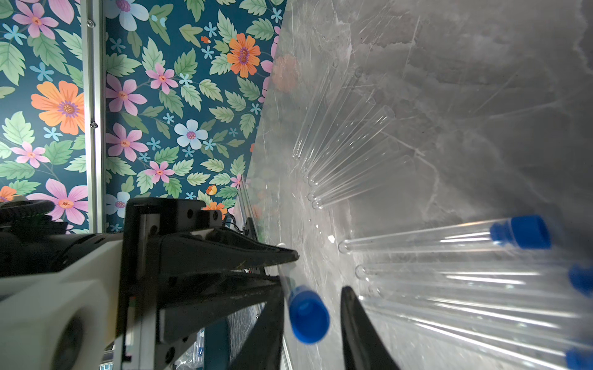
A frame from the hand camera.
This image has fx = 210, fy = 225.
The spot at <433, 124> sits 160 millimetres from the camera.
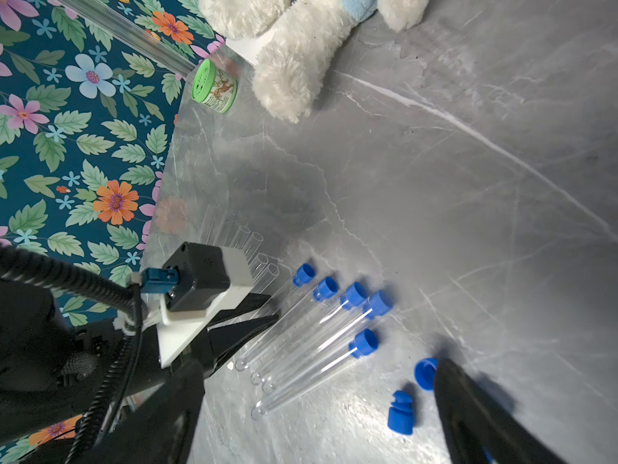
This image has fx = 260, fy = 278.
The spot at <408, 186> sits 203 millimetres from the camera.
